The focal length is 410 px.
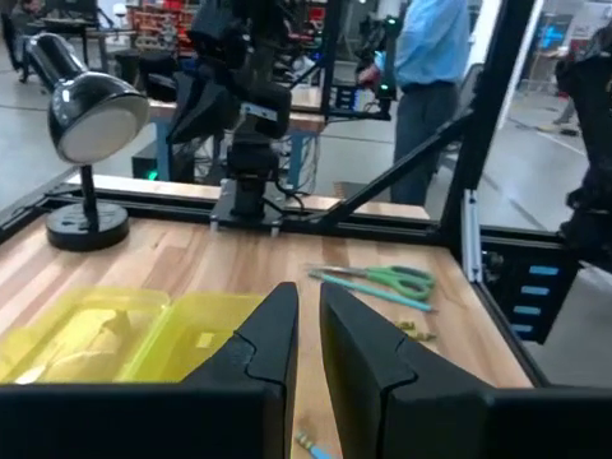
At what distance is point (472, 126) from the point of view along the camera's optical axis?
67.5cm

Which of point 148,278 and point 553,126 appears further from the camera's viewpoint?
point 553,126

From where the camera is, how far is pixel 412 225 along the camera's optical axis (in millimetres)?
793

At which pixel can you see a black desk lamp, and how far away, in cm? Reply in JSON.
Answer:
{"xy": [89, 121], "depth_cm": 45.4}

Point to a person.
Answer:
(434, 77)

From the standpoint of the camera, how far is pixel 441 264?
701 mm

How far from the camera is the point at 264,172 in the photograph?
0.699m

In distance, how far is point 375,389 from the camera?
67 mm

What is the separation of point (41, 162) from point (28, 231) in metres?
3.017

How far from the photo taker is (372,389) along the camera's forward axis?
0.069 metres

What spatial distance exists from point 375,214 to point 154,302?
0.462 meters

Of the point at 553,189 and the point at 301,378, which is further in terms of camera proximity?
the point at 553,189

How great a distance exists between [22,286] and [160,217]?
0.261m

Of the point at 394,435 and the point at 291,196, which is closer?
the point at 394,435

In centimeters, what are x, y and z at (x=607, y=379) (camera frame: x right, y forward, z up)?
(132.3, 189.7, -66.1)

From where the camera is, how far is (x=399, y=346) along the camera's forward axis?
72mm

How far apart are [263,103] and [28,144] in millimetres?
3916

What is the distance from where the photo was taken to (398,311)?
1.868 feet

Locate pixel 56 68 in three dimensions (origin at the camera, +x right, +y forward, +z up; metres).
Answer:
(-0.299, 0.472, 0.194)
